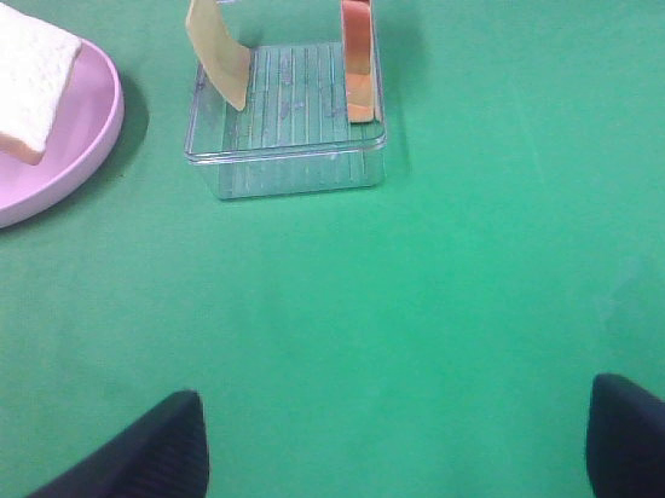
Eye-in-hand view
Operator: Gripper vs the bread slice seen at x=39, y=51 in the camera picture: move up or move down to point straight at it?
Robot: Up
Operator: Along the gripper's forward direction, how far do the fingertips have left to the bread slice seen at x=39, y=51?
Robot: 0.368 meters
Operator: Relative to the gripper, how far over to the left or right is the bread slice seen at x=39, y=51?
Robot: Left by 0.242 meters
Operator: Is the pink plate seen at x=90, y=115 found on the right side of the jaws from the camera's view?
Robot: No
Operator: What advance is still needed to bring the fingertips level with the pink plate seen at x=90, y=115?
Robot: 0.390 meters
